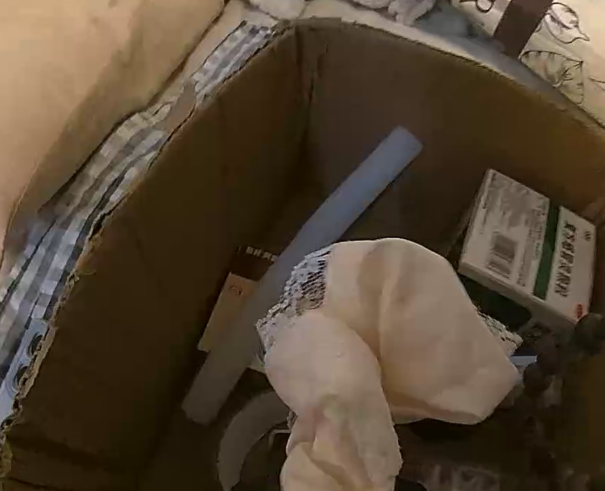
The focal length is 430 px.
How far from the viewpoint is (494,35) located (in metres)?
0.39

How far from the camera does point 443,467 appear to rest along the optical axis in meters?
0.18

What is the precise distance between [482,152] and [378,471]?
0.20 metres

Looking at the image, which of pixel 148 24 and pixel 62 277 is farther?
pixel 148 24

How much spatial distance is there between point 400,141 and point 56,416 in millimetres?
219

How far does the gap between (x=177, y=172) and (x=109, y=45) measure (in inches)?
9.27

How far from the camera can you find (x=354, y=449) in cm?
7.5

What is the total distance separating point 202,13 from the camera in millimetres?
419

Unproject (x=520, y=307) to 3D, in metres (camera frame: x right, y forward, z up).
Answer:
(0.108, 0.192, -0.027)

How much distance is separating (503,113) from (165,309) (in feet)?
0.64

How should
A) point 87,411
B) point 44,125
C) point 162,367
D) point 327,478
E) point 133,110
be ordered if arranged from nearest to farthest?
point 327,478, point 87,411, point 162,367, point 44,125, point 133,110

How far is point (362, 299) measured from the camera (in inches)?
3.69

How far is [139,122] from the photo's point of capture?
0.34 m

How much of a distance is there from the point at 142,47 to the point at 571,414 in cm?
42.1

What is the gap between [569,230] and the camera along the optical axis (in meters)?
0.21

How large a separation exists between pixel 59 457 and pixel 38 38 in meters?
0.33

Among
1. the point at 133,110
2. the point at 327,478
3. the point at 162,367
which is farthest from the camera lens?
the point at 133,110

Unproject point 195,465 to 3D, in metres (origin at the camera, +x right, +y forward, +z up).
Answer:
(-0.058, 0.198, -0.112)

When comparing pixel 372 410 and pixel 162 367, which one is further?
pixel 162 367

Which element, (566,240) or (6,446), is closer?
(6,446)

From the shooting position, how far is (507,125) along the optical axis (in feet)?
0.69

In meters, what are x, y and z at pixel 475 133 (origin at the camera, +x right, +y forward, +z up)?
(0.094, 0.223, 0.067)

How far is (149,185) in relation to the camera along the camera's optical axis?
14.8 cm
